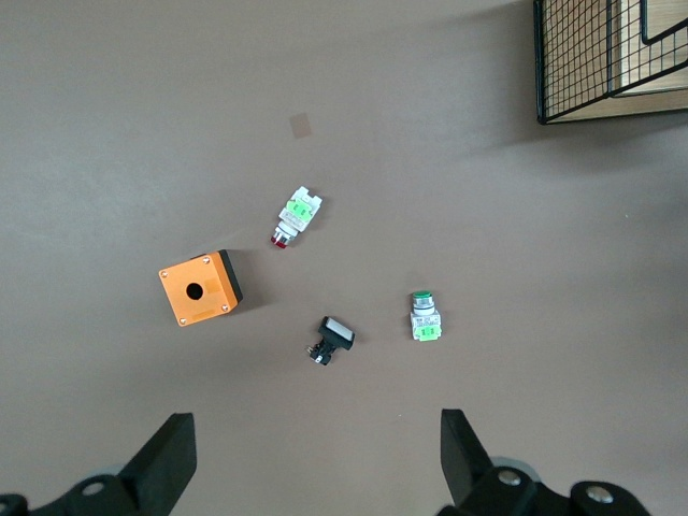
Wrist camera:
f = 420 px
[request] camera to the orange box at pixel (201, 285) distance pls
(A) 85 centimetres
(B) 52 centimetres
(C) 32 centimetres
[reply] B
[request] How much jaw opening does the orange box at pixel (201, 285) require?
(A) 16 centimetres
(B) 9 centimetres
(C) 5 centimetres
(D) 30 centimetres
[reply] B
